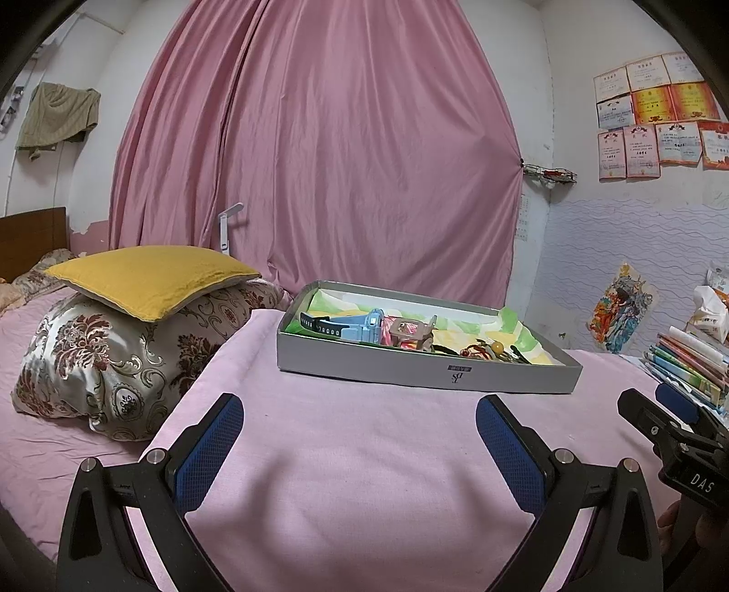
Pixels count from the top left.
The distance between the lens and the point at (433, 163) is 1.2m.
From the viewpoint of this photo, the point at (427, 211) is 1.3m away.
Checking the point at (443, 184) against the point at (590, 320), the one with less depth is the point at (590, 320).
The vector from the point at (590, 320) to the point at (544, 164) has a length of 1.0m.
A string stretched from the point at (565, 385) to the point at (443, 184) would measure 1.3m.
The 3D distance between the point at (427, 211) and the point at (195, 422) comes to 1.4m.
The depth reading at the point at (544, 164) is 1.2m.
